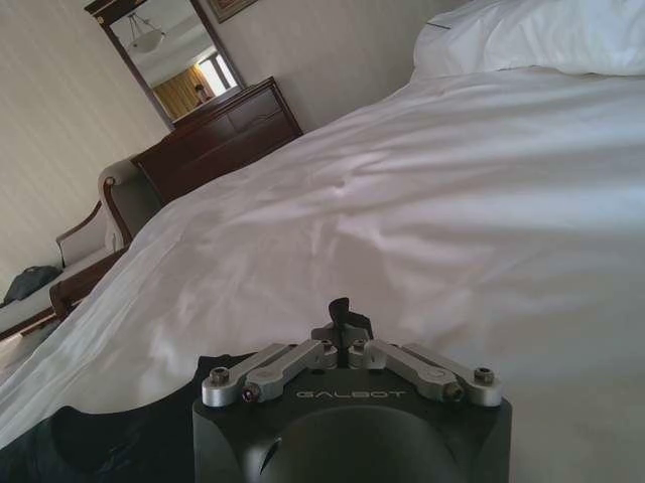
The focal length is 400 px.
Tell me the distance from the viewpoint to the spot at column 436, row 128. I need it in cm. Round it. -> 58 centimetres
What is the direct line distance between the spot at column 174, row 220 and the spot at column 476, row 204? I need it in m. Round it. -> 0.93 metres
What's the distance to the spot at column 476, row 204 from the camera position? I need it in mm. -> 362 millimetres
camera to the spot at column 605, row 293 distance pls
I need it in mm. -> 230 millimetres
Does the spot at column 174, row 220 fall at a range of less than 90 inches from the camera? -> Yes
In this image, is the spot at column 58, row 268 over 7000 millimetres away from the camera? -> No
